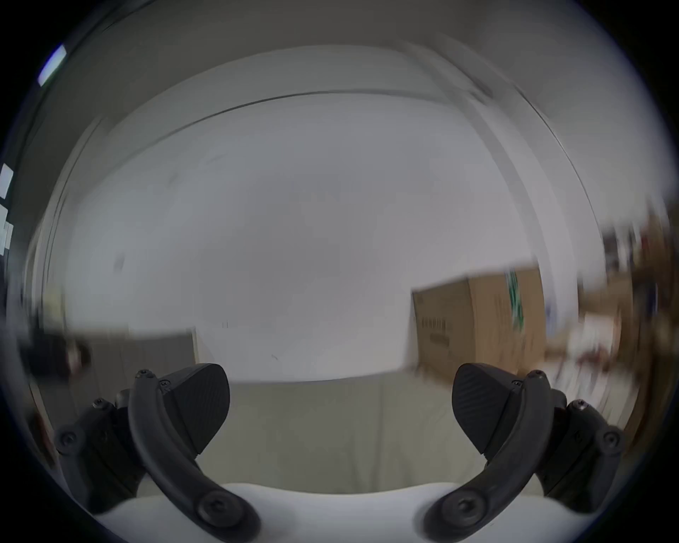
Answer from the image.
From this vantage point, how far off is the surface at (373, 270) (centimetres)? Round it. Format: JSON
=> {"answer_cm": 128}
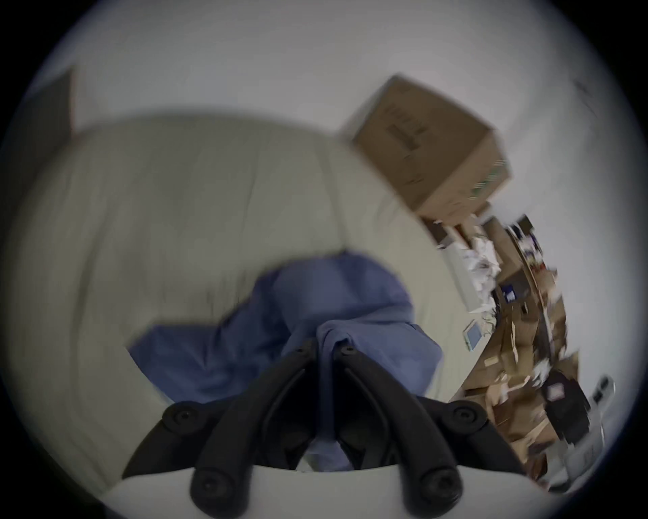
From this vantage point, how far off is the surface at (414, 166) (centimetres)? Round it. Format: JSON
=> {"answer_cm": 68}
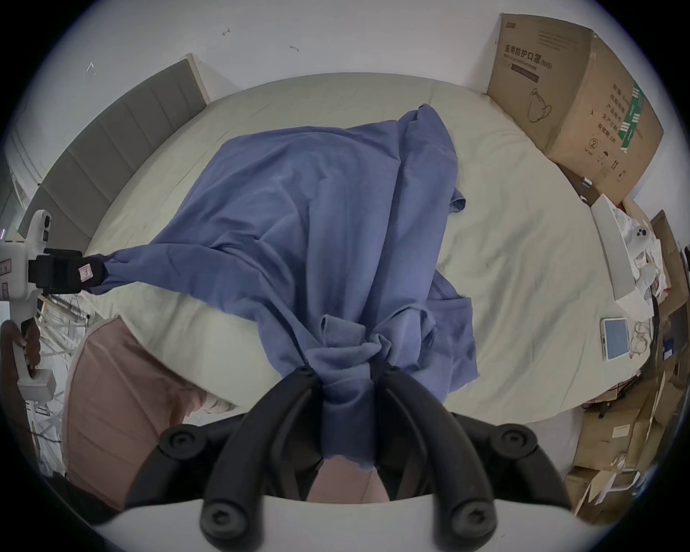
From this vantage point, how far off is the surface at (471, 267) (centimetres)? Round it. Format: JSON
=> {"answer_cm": 21}
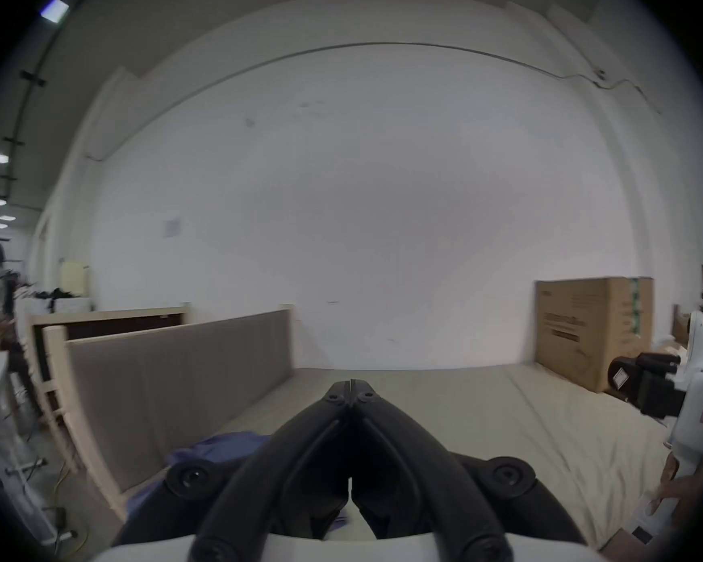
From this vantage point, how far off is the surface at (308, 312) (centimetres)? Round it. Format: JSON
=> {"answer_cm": 135}
